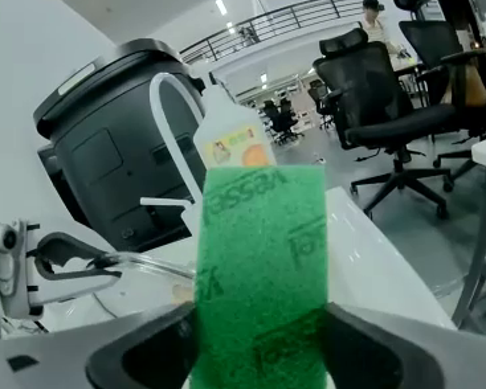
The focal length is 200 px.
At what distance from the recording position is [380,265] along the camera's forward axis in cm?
21.0

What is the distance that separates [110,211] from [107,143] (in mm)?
208

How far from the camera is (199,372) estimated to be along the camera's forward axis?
7.5 centimetres

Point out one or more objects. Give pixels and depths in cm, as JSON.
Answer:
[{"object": "sponge", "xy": [262, 283], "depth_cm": 8.7}]

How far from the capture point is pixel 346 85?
107.5 centimetres

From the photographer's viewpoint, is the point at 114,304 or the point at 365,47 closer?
the point at 114,304

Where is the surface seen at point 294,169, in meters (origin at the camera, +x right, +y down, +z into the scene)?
(0.027, -0.013, 0.101)

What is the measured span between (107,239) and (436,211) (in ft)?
4.847

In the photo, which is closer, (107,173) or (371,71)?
(107,173)

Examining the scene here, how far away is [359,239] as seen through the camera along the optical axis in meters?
0.257

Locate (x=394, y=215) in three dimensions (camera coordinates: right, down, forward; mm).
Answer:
(835, 111, 929)

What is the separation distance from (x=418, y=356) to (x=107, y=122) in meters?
0.689

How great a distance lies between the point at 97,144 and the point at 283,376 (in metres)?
0.671

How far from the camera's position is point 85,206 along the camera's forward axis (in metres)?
0.573

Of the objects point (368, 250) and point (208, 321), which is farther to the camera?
point (368, 250)

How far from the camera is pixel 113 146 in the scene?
521mm

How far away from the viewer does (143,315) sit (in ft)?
0.219

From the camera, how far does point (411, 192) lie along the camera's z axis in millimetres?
982
